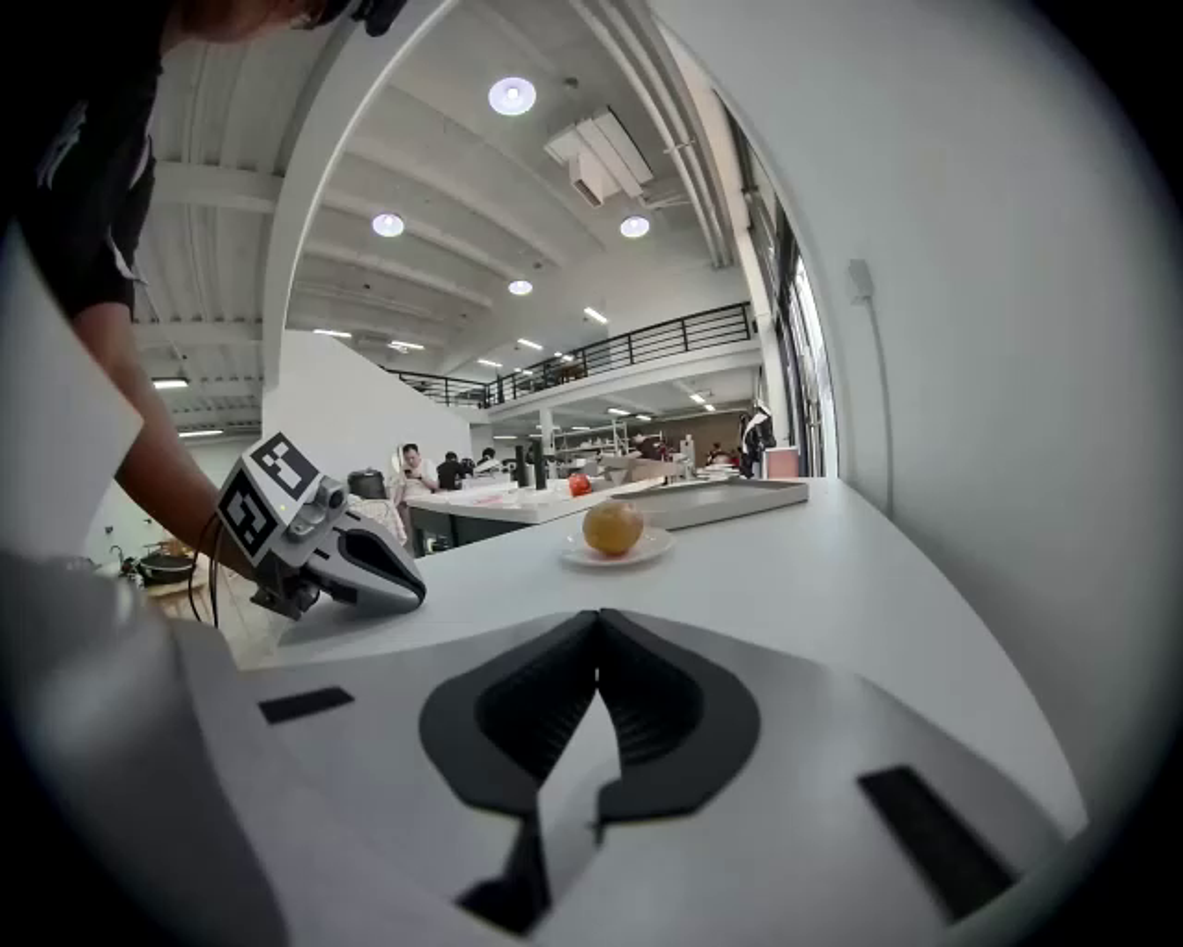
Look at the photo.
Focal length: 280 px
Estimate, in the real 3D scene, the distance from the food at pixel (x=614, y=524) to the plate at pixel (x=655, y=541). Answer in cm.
Close to 7.4cm.

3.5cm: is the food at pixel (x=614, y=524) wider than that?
yes

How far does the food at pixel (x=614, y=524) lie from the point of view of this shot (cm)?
I'd estimate 31.8cm.

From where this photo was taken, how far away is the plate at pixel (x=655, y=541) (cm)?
I'd estimate 35.6cm.

